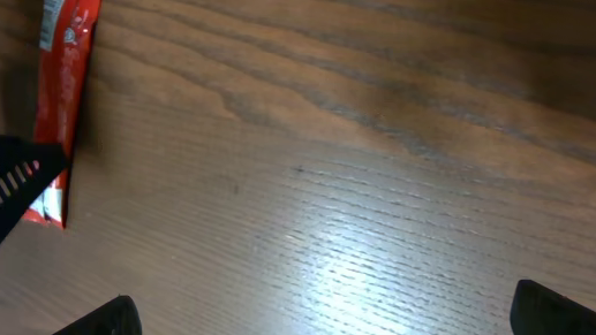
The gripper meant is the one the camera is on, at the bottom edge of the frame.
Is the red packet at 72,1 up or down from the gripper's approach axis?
up
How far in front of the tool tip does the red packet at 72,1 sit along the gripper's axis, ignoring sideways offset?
15.5 cm
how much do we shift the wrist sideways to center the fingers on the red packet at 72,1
13.6 cm to the left
